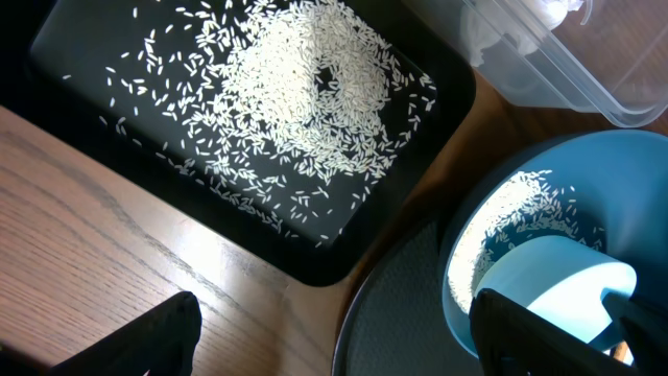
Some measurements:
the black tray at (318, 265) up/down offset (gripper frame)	10.2 centimeters down
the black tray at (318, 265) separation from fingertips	17.9 centimeters
